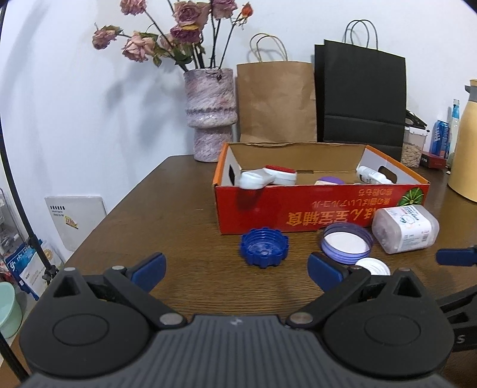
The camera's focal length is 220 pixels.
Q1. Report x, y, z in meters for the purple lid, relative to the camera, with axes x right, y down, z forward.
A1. (0.138, 0.055, 0.250)

